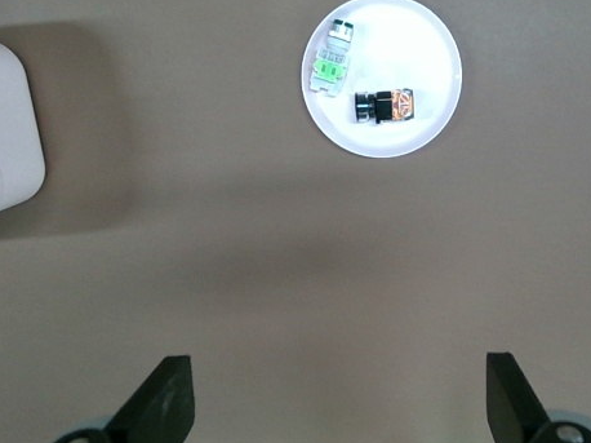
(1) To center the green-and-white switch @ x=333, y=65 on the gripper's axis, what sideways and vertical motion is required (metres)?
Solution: 0.03 metres to the left, 0.14 metres up
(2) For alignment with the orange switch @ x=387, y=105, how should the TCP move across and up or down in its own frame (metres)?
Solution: 0.03 metres to the right, 0.10 metres up
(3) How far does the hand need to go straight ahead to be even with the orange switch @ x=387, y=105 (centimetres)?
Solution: Approximately 42 centimetres
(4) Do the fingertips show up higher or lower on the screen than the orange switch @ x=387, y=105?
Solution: Lower
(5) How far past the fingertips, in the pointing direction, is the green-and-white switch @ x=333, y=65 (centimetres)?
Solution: Approximately 42 centimetres
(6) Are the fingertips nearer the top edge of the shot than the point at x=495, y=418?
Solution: Yes
